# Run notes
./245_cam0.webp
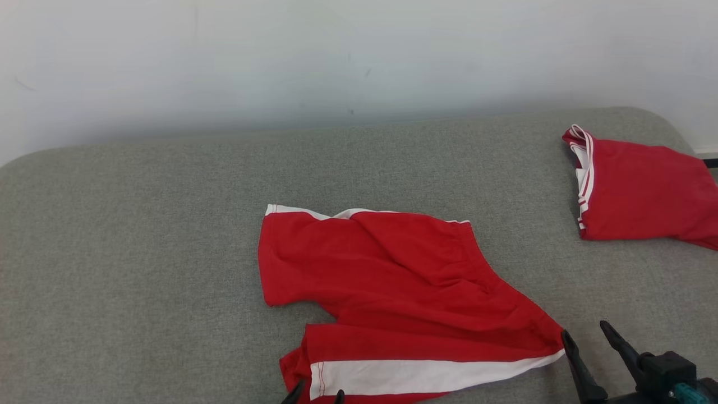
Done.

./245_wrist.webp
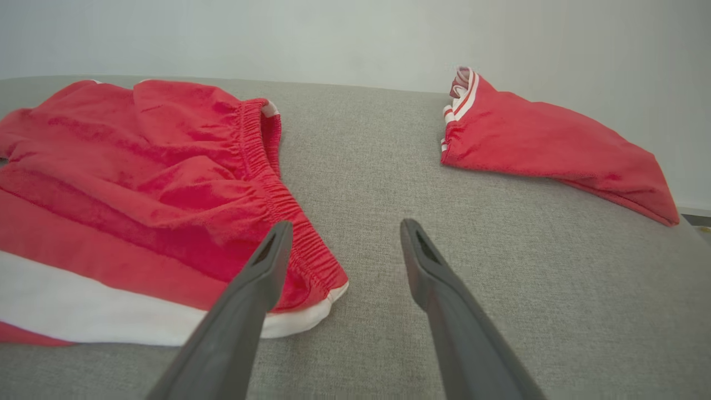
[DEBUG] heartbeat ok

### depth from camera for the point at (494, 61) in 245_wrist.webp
The distance from the camera to the point at (494, 61) in 245_wrist.webp comes out to 50.2 cm.

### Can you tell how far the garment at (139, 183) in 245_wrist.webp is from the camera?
The garment at (139, 183) in 245_wrist.webp lies at roughly 19.2 cm from the camera.

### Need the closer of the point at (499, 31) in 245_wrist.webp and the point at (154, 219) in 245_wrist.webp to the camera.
Between the point at (499, 31) in 245_wrist.webp and the point at (154, 219) in 245_wrist.webp, the one closer to the camera is the point at (154, 219) in 245_wrist.webp.

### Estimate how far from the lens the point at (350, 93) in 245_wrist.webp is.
The camera sees the point at (350, 93) in 245_wrist.webp at a depth of 37.3 cm.

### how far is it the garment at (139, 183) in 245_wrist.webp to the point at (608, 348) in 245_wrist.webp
The estimated distance from the point at (608, 348) in 245_wrist.webp to the garment at (139, 183) in 245_wrist.webp is 31.7 cm.

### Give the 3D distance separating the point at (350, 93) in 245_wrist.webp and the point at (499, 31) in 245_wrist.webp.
In the real scene, the point at (350, 93) in 245_wrist.webp and the point at (499, 31) in 245_wrist.webp are separated by 32.6 cm, point to point.

